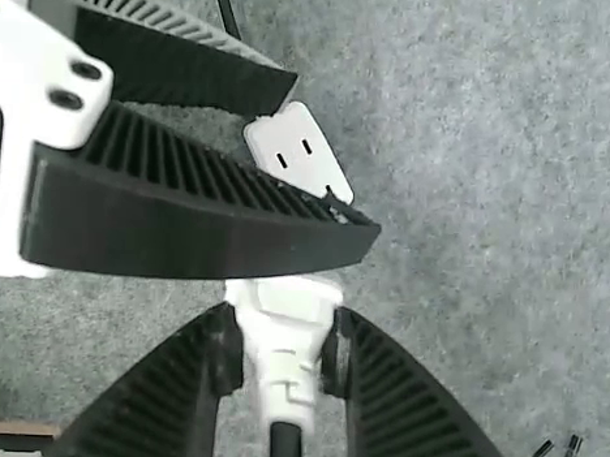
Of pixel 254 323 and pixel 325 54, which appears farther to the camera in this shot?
pixel 325 54

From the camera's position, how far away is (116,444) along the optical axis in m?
0.087

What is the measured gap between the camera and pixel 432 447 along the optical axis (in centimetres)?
8.8

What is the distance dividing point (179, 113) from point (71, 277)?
0.278 feet

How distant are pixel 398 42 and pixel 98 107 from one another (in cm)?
19.0

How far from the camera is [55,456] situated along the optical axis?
8.3 centimetres

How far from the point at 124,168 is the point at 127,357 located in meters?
0.188

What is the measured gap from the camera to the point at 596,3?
27.8 cm

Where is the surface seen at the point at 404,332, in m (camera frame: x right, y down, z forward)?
(0.050, 0.052, 0.291)

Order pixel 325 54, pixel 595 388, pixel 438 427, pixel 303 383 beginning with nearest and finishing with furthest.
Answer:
pixel 438 427 < pixel 303 383 < pixel 325 54 < pixel 595 388

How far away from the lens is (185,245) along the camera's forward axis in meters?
0.105

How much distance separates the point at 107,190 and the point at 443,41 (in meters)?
0.212

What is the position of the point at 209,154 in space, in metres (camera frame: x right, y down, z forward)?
(-0.019, -0.015, 0.118)

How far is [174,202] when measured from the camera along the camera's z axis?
3.94 inches

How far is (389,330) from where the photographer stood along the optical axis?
29.0cm

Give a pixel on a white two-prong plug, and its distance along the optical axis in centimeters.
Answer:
(283, 365), 11.7 centimeters

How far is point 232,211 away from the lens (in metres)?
0.106

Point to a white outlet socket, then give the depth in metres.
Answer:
(300, 152), 0.249 metres

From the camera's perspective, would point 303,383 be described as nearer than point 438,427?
No
